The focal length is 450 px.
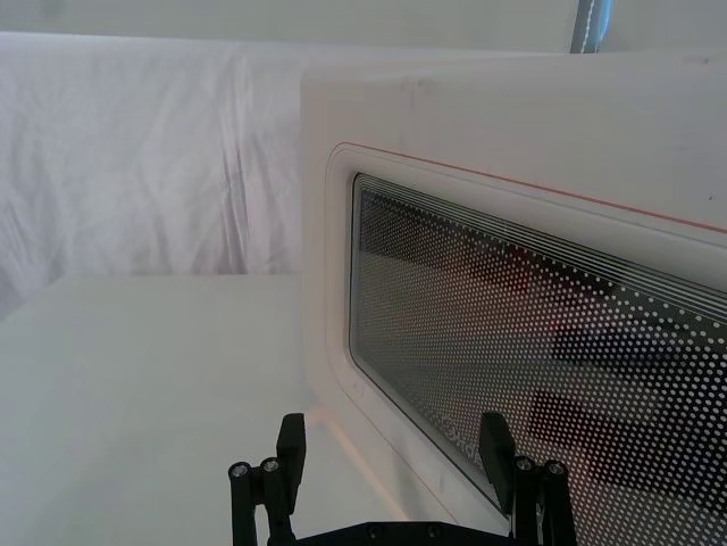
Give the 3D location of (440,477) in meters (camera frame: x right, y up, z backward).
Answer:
(0.038, -0.104, -0.231)

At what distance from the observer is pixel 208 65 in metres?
0.585

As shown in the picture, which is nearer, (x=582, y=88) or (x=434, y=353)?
(x=582, y=88)

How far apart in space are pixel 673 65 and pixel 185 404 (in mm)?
384

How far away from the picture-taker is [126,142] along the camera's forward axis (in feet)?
1.980

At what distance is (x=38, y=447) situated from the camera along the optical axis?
328 mm

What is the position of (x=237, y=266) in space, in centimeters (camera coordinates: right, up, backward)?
(-19.7, 1.1, -68.9)

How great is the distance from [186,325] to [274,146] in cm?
28.2

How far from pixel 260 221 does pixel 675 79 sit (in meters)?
0.605

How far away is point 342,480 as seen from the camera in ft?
1.003

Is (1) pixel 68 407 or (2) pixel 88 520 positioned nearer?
(2) pixel 88 520

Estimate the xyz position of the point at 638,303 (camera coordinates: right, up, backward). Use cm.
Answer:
(8.2, -0.9, -13.5)

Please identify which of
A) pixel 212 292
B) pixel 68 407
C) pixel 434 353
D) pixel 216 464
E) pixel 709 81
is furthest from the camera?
pixel 212 292

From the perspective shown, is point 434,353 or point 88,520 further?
point 88,520

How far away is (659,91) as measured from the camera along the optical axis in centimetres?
11.3

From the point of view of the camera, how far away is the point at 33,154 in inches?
23.30

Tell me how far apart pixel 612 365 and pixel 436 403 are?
0.097 m

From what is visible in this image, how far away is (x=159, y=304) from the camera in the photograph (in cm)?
53.6

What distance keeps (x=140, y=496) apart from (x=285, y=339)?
0.205 metres

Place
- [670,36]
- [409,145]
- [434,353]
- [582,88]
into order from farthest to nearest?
1. [670,36]
2. [434,353]
3. [409,145]
4. [582,88]

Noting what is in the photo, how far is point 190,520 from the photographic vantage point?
27.7cm

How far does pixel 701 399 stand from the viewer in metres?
0.126

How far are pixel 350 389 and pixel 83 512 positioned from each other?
0.601 ft
